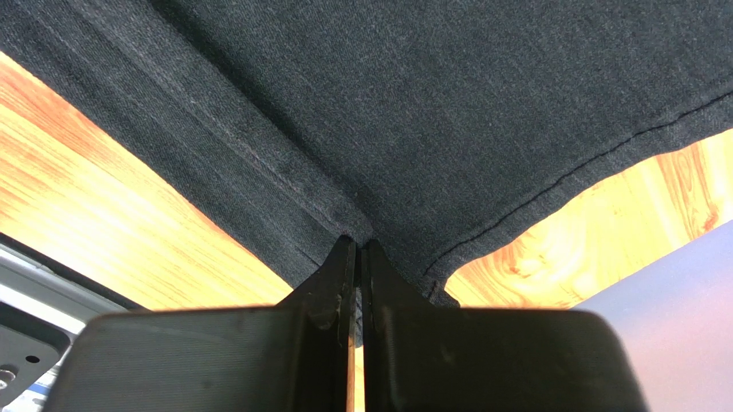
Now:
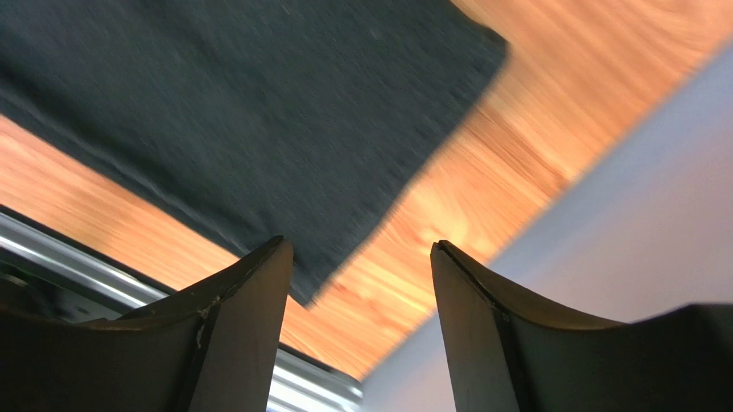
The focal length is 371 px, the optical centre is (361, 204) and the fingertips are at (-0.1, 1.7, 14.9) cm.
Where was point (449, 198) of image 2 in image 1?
[580, 224]
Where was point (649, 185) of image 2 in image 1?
out of view
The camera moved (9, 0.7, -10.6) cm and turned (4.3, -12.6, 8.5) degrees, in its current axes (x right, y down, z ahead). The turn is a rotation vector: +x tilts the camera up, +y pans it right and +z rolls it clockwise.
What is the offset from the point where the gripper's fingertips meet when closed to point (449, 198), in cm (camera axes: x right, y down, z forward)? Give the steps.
Same point in image 1: (580, 224)
Lens distortion: small
With the camera's turn undone = (580, 224) rotated by (-4.3, 12.6, -8.5) degrees = (713, 213)
Parallax in x = 713 - 449 = 264 px
Pixels from centre = 713 - 361 = 352 px
Depth = (focal length * move right - pixels from centre * move ahead) / parallax = (371 * 9 - 352 * (-10.6)) / 264 = (3339 - (-3731.2)) / 264 = 7070.2 / 264 = 26.8 cm
Right of the camera = (x - centre x) * depth / focal length = (449 - 361) * 26.8 / 371 = 6.4 cm
Down from the camera = (y - centre y) * depth / focal length = (198 - 204) * 26.8 / 371 = -0.4 cm
From the fingertips = (right, down, depth) - fingertips = (6.4, -0.4, 26.8) - (-0.1, 1.7, 14.9) = (6.5, -2.1, 11.9) cm
If I closed now, would that point be between the fingertips? no
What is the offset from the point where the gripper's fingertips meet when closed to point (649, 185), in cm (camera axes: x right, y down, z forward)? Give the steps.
Same point in image 1: out of view, so can't triangulate
Estimated depth: about 24.2 cm
Right of the camera: about 19.1 cm
Down from the camera: about -1.3 cm
From the fingertips = (right, down, depth) - fingertips = (19.1, -1.3, 24.2) - (-0.1, 1.7, 14.9) = (19.2, -3.0, 9.3) cm
If I closed now, would that point be between the fingertips? no
